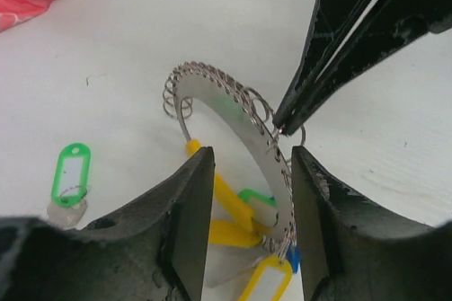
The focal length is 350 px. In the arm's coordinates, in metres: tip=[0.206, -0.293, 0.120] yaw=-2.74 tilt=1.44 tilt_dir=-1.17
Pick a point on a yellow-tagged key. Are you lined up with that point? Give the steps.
Yellow-tagged key: pixel (226, 234)
Where the gripper would land if lowered straight down: (248, 212)
Gap right in the picture: about -0.013 m
Gap up in the picture: about -0.011 m
Picture right, in the arm's axes = (cos(yaw), sin(yaw)) = (cos(-2.74), sin(-2.74)) = (-0.920, -0.391)
Picture up, in the arm's axes = (-sin(yaw), cos(yaw)) = (0.391, -0.920)
Move = gap right * picture right + gap up * picture up = -0.013 * (-0.920, -0.391) + (-0.011) * (0.391, -0.920) = (0.008, 0.015) m
Goal = tip + move = (0.206, -0.293) + (0.008, 0.015) = (0.214, -0.278) m
Length of the move = sqrt(0.008^2 + 0.015^2) = 0.017 m
Lined up (within 0.02 m)? 0.017 < 0.02, so yes
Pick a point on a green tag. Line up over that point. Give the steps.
Green tag: pixel (70, 176)
Where the gripper would land if lowered straight down: (248, 212)
Gap right in the picture: about -0.127 m
Gap up in the picture: about 0.029 m
Picture right, in the arm's axes = (cos(yaw), sin(yaw)) = (cos(-2.74), sin(-2.74)) = (-0.920, -0.391)
Picture up, in the arm's axes = (-sin(yaw), cos(yaw)) = (0.391, -0.920)
Move = gap right * picture right + gap up * picture up = -0.127 * (-0.920, -0.391) + 0.029 * (0.391, -0.920) = (0.128, 0.023) m
Goal = tip + move = (0.206, -0.293) + (0.128, 0.023) = (0.334, -0.270) m
Length of the move = sqrt(0.128^2 + 0.023^2) = 0.130 m
Already lined up (within 0.02 m)? 0.130 >= 0.02, so no
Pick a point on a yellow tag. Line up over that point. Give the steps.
Yellow tag: pixel (264, 290)
Where the gripper would land if lowered straight down: (248, 212)
Gap right in the picture: about 0.010 m
Gap up in the picture: about -0.045 m
Picture right, in the arm's axes = (cos(yaw), sin(yaw)) = (cos(-2.74), sin(-2.74)) = (-0.920, -0.391)
Picture up, in the arm's axes = (-sin(yaw), cos(yaw)) = (0.391, -0.920)
Move = gap right * picture right + gap up * picture up = 0.010 * (-0.920, -0.391) + (-0.045) * (0.391, -0.920) = (-0.027, 0.037) m
Goal = tip + move = (0.206, -0.293) + (-0.027, 0.037) = (0.179, -0.256) m
Length of the move = sqrt((-0.027)^2 + 0.037^2) = 0.046 m
Already lined up (within 0.02 m)? 0.046 >= 0.02, so no
